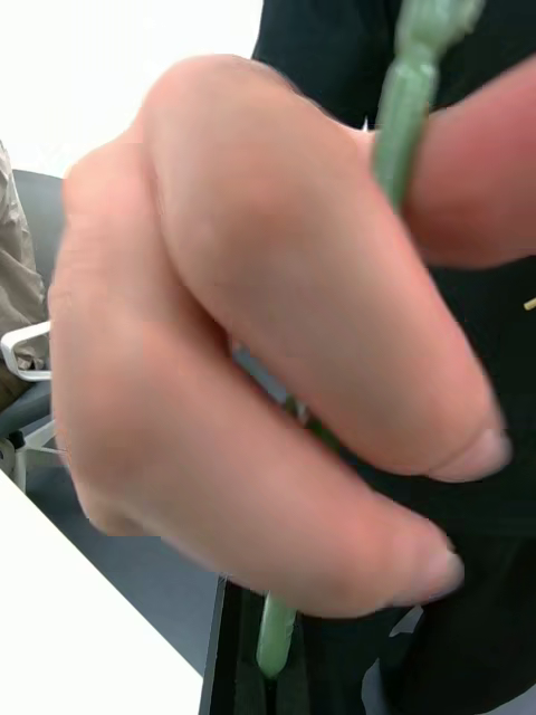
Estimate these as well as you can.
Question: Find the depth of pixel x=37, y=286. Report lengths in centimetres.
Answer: 114.4 centimetres

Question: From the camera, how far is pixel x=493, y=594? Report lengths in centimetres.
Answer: 50.3 centimetres

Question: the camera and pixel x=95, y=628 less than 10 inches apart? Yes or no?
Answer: No

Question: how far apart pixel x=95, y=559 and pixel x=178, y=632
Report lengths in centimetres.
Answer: 34.5 centimetres

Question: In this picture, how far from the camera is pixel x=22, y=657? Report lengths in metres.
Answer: 0.386 metres

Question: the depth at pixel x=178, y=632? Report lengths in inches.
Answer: 45.5 inches

